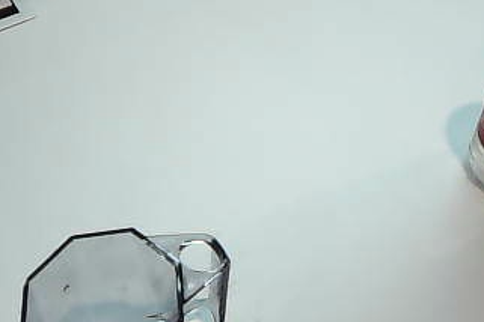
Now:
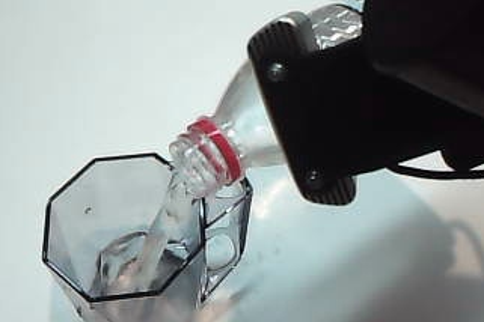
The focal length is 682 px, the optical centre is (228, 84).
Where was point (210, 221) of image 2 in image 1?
[188, 296]
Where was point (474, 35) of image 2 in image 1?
moved
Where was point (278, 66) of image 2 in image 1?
moved
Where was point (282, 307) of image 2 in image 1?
out of view
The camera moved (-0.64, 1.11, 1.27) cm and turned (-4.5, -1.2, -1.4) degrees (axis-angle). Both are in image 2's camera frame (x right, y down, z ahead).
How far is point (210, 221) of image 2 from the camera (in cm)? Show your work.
In image 1: (188, 296)
Lens distortion: small
With the camera's turn undone = (188, 296) rotated by (4.5, 1.2, 1.4) degrees = (199, 238)
Shift in y = 238 − 221 = 17 px
Pixels from centre = 238 − 84 = 154 px
Depth = (focal length × move down − pixels from centre × move ahead) ÷ shift = (682 × 1.11 − 154 × 1.27) ÷ 17 = (757.02 − 195.58) ÷ 17 = 561.44 ÷ 17 = 33.0 cm
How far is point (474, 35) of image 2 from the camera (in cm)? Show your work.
In image 1: it moved, so can't triangulate
Estimated depth ≈ 17.0 cm
